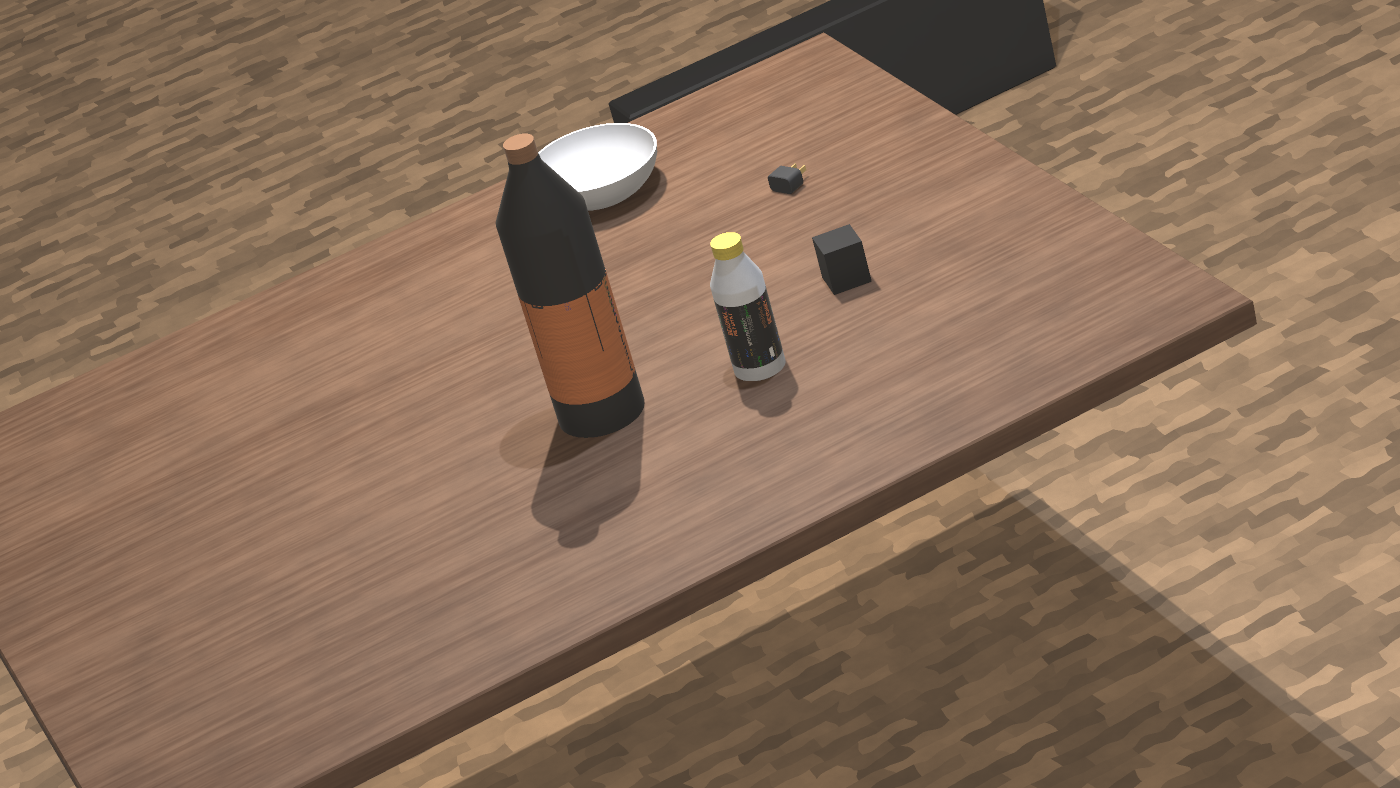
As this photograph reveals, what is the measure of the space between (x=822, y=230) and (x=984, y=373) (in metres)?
0.365

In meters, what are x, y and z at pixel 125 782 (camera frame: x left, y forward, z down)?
(0.510, 2.810, 0.345)

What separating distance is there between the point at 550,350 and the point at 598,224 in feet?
1.406

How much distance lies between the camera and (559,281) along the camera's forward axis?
3.001 meters

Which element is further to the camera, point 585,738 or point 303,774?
point 585,738

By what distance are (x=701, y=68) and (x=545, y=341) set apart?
5.979 ft

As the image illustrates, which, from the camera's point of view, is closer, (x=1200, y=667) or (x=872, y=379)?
(x=872, y=379)

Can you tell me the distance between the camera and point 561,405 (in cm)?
309.1

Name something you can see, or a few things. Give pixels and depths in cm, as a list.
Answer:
- bottle [566,297]: 301.1 cm
- block [841,259]: 319.4 cm

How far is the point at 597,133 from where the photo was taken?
3546 mm

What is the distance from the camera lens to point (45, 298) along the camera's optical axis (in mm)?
5230

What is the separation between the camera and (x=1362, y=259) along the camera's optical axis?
14.382 ft

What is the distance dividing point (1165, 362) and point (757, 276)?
0.400 m

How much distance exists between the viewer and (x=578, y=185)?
3.529 meters

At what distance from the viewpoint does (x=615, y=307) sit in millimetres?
3064

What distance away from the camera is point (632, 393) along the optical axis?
10.160 feet

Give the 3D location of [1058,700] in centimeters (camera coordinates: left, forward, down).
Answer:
(-42.5, 375.2, 36.3)

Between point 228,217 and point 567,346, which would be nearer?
point 567,346
